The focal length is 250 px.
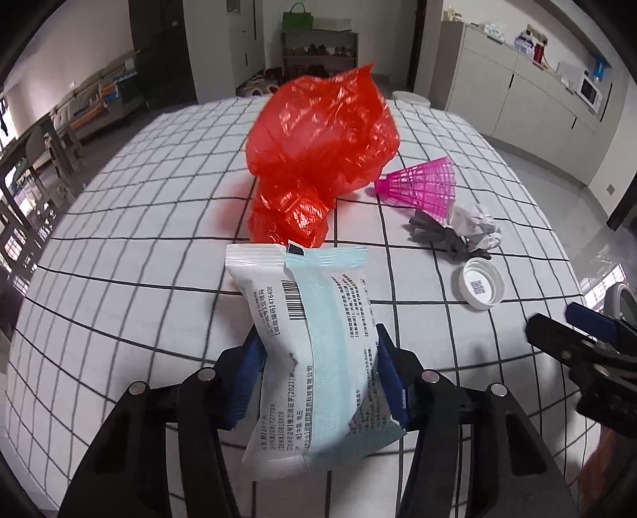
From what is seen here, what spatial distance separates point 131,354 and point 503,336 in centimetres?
26.3

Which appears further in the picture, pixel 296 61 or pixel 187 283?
pixel 296 61

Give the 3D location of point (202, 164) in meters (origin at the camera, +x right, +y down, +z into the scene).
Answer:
(-0.137, -0.121, 0.246)

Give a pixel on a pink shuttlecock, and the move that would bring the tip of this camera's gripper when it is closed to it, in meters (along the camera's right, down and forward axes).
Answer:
(422, 187), offset (0.087, -0.101, 0.053)

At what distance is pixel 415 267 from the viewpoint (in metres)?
0.168

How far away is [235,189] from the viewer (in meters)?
0.214

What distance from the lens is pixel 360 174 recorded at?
14.5 cm

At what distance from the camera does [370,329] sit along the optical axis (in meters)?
0.103

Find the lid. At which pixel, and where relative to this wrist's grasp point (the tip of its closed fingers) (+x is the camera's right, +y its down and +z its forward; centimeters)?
(480, 287), offset (12.4, -1.9, 2.7)

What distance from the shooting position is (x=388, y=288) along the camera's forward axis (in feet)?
0.517

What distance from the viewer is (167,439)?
3.73 inches

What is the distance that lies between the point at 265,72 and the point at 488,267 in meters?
2.929

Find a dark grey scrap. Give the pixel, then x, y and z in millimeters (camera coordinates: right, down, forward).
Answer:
(434,235), at (91, -25, 175)

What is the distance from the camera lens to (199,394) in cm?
6.2

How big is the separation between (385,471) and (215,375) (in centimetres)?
10.3

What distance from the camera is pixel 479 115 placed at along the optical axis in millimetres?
1122

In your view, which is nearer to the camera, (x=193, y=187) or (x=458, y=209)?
(x=458, y=209)

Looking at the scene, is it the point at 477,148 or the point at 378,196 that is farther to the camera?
the point at 477,148

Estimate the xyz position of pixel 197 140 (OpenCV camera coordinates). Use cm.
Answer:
(-17.4, -18.1, 28.5)

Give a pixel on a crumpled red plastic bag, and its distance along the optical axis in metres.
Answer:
(319, 159), 0.126 metres
